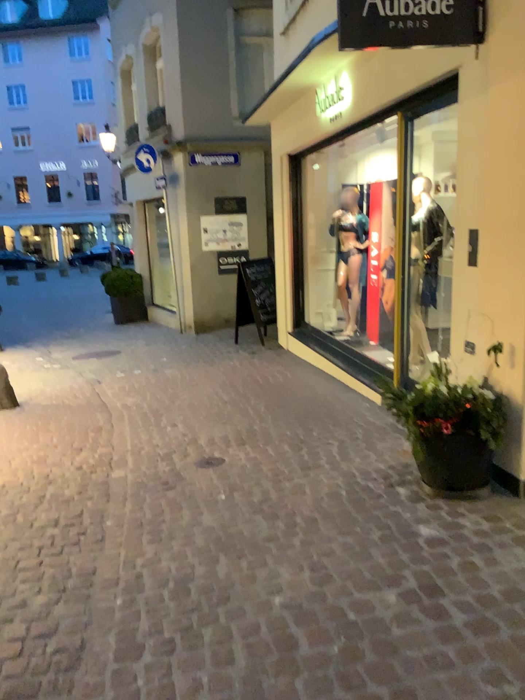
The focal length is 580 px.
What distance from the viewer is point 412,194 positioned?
14.0 ft

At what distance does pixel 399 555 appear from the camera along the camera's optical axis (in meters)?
2.47

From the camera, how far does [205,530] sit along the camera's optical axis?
2.84m

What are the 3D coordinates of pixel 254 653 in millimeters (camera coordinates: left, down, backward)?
(23, 1030, -1918)

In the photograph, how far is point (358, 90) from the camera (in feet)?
14.7

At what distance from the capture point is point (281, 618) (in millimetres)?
2098

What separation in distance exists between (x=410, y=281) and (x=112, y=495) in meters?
2.61

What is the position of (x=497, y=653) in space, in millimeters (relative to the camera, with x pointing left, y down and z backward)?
(-755, 994, -1852)

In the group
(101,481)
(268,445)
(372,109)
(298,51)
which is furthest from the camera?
(298,51)

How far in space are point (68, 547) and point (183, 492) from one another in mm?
746

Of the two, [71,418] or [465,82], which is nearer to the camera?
[465,82]

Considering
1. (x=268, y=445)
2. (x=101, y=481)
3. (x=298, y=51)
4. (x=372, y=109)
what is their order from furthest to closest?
(x=298, y=51) > (x=372, y=109) > (x=268, y=445) > (x=101, y=481)

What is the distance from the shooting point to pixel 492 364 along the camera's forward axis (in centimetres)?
314

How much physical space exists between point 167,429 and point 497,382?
252cm

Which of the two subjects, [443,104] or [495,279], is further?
[443,104]

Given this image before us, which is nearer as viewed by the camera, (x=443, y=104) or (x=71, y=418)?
(x=443, y=104)

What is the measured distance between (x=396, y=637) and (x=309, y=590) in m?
0.41

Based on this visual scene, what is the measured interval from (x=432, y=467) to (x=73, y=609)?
73.1 inches

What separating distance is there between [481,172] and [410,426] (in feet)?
4.55

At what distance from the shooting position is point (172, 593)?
2.32m

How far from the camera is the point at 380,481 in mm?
3270

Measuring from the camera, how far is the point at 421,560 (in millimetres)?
2414

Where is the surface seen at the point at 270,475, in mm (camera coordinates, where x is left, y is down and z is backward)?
(-56, 798, -3467)
